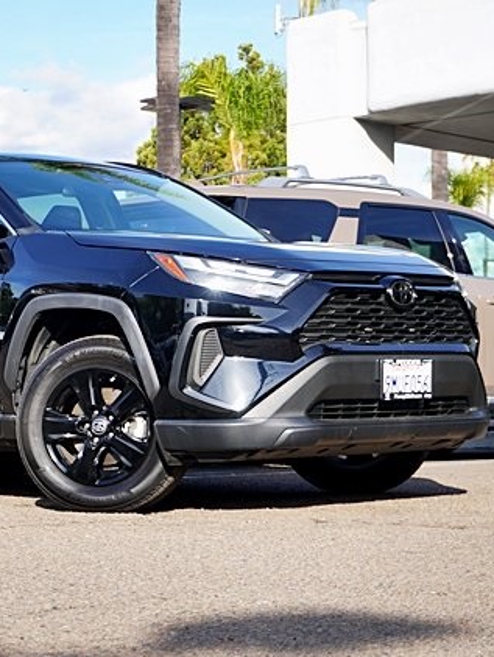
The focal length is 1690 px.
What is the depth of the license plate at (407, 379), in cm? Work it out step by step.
Edges: (381, 379), (432, 379)
Real size ≈ 20.5 cm
Size in the image = 432 - 381 = 51 px
Depth = focal length * real size / size in the image = 1690 * 20.5 / 51 = 679.3 cm
